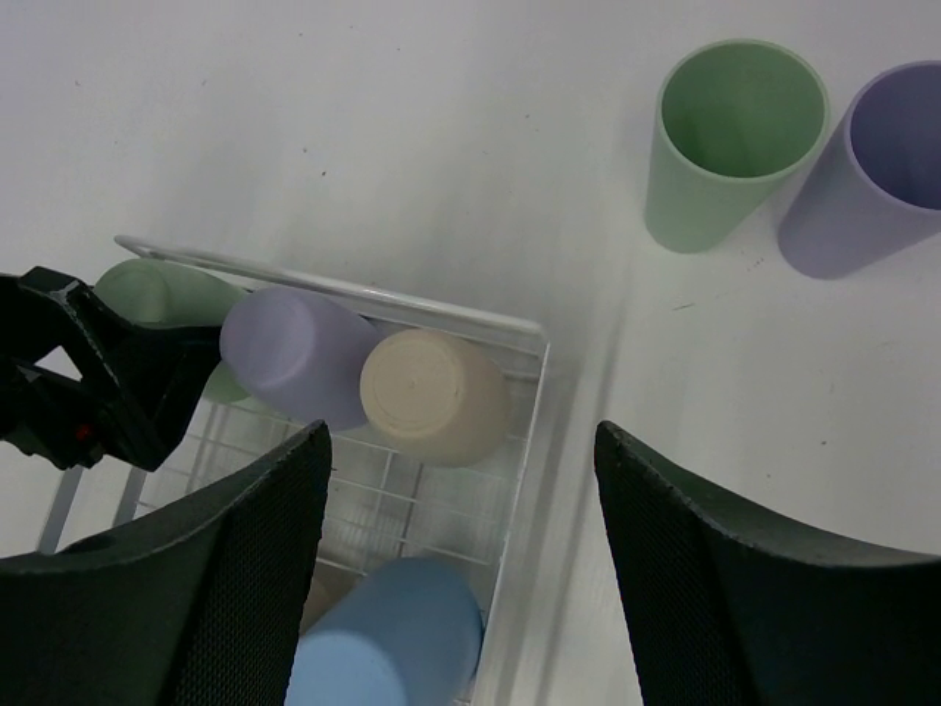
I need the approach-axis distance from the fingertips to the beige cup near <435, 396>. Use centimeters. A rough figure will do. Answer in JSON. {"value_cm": 8}
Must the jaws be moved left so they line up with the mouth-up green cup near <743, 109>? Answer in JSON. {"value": false}
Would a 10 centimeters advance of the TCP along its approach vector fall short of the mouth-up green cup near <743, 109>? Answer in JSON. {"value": true}
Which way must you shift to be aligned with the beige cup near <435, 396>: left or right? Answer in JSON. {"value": "left"}
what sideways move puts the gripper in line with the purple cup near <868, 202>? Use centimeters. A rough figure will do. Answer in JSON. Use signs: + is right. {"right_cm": 21}
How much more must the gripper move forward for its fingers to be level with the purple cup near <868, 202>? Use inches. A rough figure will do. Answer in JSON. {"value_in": 7}
